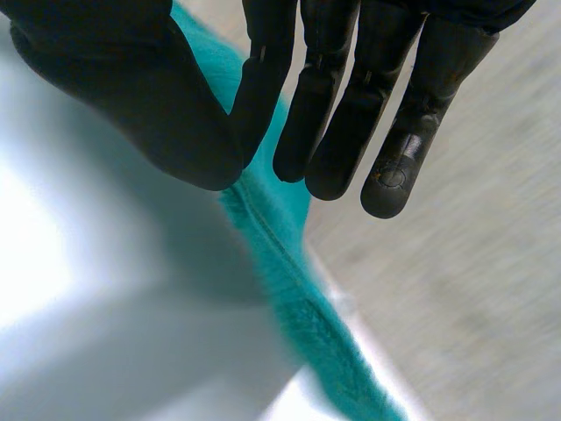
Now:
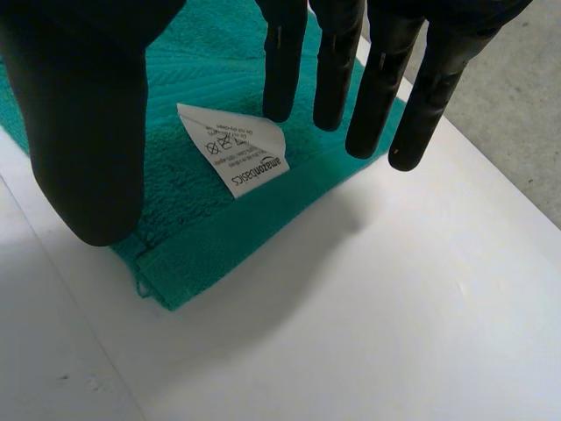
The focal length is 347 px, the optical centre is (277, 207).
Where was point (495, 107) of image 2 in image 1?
[377, 299]
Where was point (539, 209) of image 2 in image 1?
[406, 390]
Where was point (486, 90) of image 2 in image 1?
[371, 284]
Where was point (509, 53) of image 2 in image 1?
[388, 261]
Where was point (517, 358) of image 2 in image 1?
out of view
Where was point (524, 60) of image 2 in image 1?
[397, 269]
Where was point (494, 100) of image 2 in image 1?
[377, 293]
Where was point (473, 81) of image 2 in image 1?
[362, 274]
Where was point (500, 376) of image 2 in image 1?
out of view
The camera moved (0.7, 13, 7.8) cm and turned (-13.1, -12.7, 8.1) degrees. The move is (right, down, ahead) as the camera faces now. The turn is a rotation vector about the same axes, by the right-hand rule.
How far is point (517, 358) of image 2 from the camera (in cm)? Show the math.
In image 1: out of view, so can't triangulate
Estimated depth ≈ 19.5 cm
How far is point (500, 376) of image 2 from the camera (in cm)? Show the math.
In image 1: out of view, so can't triangulate
Estimated depth ≈ 17.8 cm
